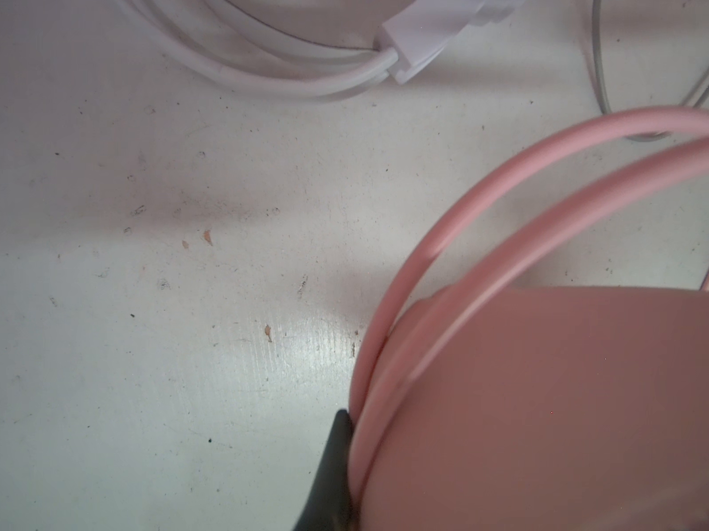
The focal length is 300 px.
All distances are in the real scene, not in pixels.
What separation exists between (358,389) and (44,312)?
0.18m

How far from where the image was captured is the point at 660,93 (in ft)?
0.67

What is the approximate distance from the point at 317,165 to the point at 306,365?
0.12 meters

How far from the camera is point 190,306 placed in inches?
6.84

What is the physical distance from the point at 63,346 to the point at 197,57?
0.16 m

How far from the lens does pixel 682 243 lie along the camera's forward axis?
23.8 centimetres

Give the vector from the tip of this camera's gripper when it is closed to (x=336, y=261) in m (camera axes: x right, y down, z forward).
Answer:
(-0.011, -0.052, 0.090)

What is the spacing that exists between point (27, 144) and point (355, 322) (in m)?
0.19

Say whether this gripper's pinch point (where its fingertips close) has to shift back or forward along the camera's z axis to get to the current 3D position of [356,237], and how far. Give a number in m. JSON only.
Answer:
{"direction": "forward", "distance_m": 0.089}

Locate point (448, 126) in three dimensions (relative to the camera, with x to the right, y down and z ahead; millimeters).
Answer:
(57, -79, 179)

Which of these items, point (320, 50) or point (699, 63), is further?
point (699, 63)

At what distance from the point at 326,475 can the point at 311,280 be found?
4.85 inches

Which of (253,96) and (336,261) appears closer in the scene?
(253,96)

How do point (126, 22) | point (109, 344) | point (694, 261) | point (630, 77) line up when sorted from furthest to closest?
1. point (694, 261)
2. point (630, 77)
3. point (109, 344)
4. point (126, 22)

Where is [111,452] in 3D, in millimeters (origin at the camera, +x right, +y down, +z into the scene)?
(-148, 107, 184)

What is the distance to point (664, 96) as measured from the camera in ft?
0.67

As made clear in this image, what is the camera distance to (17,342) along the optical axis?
160 millimetres

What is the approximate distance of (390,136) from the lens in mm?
174

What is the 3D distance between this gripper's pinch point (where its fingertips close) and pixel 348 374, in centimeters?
11.1

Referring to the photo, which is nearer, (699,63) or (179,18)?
(179,18)

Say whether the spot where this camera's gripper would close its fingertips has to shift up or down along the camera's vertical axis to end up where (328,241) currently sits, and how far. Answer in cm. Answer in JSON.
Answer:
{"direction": "up", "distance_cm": 6.3}

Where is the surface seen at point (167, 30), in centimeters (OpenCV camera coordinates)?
(-9.0, -10.6, 14.3)

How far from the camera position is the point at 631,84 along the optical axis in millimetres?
198

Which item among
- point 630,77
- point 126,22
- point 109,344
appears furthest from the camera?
point 630,77

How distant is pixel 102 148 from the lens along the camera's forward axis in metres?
0.15

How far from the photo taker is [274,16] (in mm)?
150
